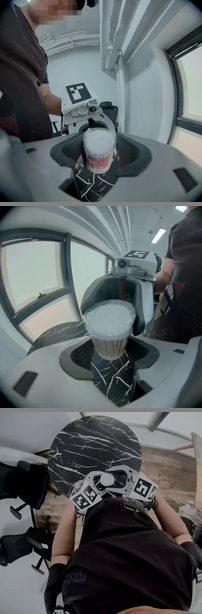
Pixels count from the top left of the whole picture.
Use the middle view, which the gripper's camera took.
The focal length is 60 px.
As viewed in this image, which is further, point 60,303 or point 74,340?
point 60,303

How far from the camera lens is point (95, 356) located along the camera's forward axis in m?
0.315

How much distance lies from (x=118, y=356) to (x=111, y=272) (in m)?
0.180

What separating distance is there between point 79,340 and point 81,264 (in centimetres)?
132.2

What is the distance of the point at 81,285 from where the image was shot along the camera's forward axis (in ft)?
3.893

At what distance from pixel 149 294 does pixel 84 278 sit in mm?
1351

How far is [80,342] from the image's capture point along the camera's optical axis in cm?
8.1

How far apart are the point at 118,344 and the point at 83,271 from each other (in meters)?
1.371

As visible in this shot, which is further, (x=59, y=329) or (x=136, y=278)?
(x=59, y=329)

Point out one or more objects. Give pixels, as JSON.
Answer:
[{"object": "window", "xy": [33, 277]}, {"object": "clear lid", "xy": [109, 318]}]

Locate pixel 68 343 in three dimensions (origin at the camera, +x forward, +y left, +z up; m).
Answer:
(0.077, 0.049, -0.054)

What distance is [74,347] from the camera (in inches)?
2.75

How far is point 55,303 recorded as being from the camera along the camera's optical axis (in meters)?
0.795

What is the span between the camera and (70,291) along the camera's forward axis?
0.924m

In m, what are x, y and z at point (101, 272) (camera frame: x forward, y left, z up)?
(1.832, -0.013, 1.136)

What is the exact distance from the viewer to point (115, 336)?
59mm

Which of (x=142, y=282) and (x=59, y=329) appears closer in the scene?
(x=142, y=282)

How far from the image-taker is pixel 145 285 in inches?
2.94
